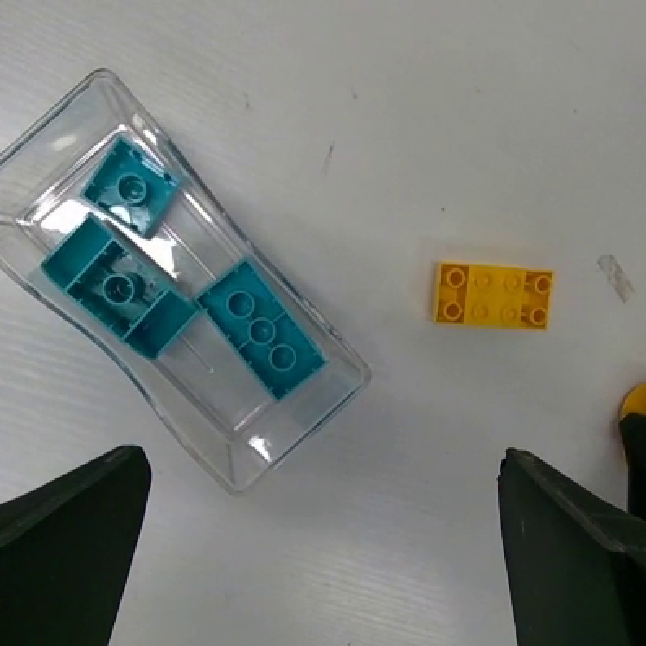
1. Are my finger tips less than 30 centimeters off from the flat yellow studded brick?
Yes
